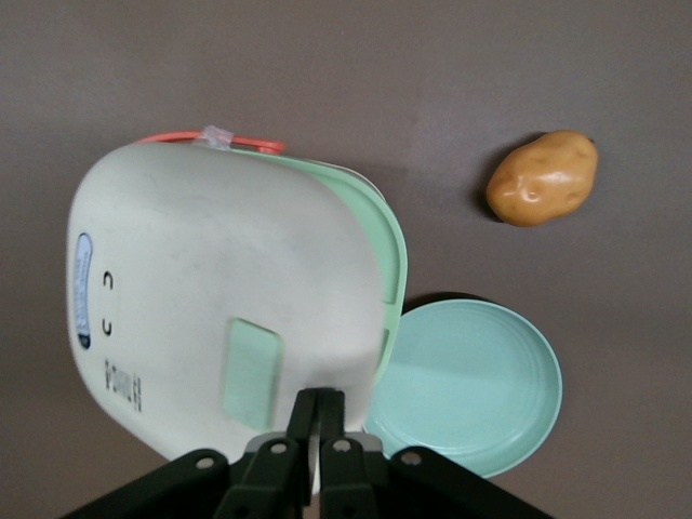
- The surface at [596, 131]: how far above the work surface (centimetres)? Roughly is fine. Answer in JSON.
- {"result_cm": 0}
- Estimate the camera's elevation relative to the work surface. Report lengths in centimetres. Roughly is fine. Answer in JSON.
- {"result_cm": 39}
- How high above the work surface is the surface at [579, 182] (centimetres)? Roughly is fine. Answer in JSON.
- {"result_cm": 5}
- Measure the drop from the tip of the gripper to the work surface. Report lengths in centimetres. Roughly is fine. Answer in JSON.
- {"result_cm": 26}
